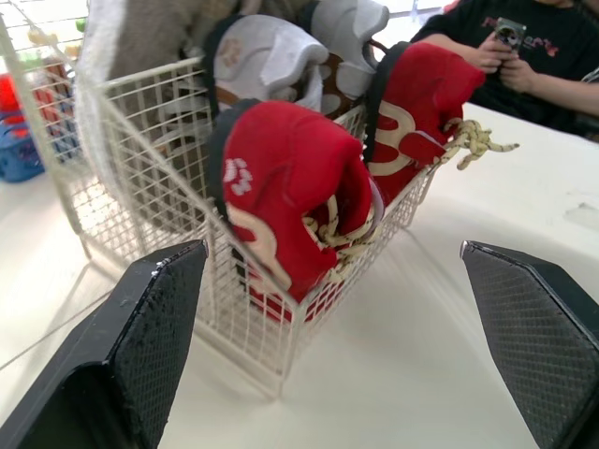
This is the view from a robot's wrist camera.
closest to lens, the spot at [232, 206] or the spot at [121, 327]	The spot at [121, 327].
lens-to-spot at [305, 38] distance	8.1 inches.
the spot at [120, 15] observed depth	8.4 inches.
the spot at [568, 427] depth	2.4 inches.
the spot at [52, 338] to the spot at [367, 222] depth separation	3.3 inches.
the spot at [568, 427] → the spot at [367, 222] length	5.1 inches.
